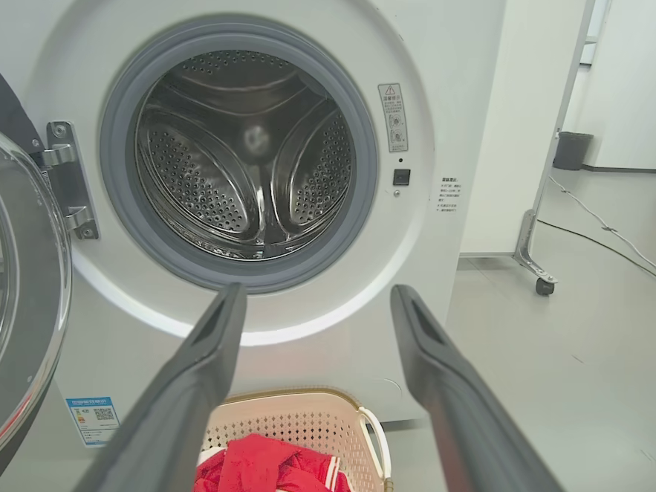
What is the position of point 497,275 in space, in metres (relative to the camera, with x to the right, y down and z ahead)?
(0.577, 0.103, 1.238)

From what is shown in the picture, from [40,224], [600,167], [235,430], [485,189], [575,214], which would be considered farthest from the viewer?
[600,167]

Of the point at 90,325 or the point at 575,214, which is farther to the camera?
the point at 575,214

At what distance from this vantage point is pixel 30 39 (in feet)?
1.141

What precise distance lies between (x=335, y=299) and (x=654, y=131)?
12.439ft

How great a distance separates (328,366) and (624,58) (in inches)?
140.72

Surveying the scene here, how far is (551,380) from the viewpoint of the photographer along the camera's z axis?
2.604 ft

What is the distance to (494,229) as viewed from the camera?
1.234m

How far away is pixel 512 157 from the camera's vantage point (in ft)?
3.720

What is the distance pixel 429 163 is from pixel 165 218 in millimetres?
359

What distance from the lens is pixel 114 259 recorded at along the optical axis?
46.6 cm

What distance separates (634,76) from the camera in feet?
9.235

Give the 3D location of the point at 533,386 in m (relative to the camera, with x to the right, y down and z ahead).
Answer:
(0.451, 0.310, 0.780)

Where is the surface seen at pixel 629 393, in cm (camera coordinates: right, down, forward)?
(65.5, 32.0, 75.9)

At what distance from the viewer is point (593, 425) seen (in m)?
0.679

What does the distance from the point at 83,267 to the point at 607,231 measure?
6.734 ft

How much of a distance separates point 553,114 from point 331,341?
1.014 metres

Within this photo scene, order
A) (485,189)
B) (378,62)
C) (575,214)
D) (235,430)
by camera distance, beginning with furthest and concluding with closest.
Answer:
(575,214)
(485,189)
(235,430)
(378,62)

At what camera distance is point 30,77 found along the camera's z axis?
0.363m

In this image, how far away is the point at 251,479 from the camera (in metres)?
0.470

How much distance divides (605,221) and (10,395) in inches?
91.21

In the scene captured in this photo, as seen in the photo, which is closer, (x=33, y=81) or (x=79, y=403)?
(x=33, y=81)

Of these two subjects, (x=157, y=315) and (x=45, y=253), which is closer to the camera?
(x=45, y=253)
